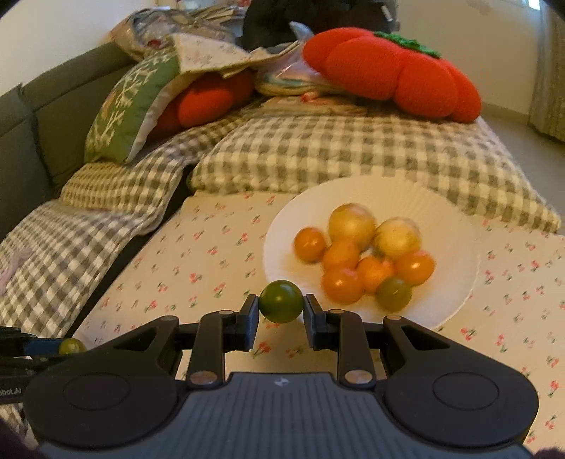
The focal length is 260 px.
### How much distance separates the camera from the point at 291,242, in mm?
271 millimeters.

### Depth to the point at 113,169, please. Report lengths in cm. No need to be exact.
50 centimeters.

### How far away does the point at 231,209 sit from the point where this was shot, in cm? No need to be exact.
38 centimeters.

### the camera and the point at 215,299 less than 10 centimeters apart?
Nope.

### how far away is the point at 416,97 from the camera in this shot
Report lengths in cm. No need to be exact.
33 centimeters.

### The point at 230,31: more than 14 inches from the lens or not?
Yep.

